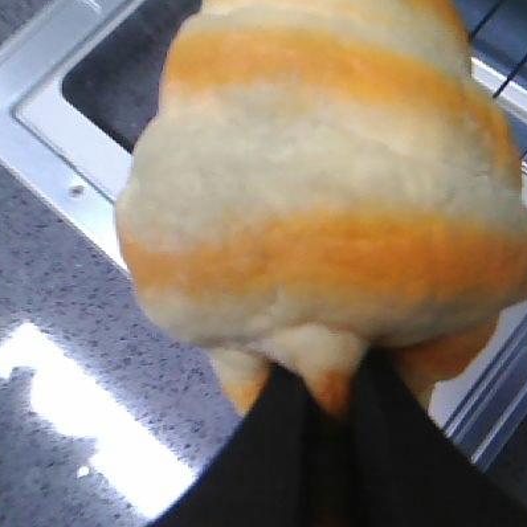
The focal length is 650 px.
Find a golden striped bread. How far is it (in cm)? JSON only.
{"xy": [321, 208], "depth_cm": 9.2}
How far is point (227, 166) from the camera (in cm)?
9.5
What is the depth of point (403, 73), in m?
0.104
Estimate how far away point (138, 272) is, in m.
0.100
